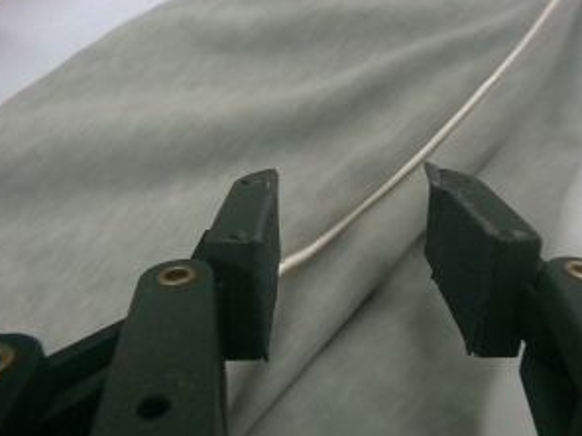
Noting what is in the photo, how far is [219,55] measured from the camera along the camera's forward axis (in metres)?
0.204

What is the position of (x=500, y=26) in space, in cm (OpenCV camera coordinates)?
(9.0, -8.2, 17.5)

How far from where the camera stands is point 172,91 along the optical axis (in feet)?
0.650

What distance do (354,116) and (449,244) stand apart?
0.094 metres

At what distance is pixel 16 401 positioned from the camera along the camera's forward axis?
0.179 feet

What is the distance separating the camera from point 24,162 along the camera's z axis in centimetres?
18.5

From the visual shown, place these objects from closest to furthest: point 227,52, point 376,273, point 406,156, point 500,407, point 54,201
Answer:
point 500,407 < point 376,273 < point 406,156 < point 54,201 < point 227,52

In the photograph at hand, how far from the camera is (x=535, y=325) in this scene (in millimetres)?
70

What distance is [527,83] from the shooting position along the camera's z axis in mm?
161

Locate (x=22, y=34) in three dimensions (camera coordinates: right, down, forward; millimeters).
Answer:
(-160, -111, 267)

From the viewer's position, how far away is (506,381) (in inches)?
4.25

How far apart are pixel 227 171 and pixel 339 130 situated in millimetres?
48

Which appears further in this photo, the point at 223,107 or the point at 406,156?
the point at 223,107

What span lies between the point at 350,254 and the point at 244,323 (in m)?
0.063

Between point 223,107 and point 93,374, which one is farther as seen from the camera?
point 223,107

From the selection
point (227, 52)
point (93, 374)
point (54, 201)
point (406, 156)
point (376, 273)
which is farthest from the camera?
point (227, 52)

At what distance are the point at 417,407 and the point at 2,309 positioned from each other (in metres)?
0.146

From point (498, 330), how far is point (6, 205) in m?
0.189

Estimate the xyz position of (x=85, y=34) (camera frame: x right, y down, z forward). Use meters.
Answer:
(-0.118, -0.106, 0.254)

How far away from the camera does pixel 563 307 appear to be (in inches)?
2.43

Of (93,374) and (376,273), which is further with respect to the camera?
(376,273)

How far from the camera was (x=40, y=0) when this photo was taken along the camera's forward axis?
28.3 centimetres

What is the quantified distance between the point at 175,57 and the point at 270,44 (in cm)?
4.6
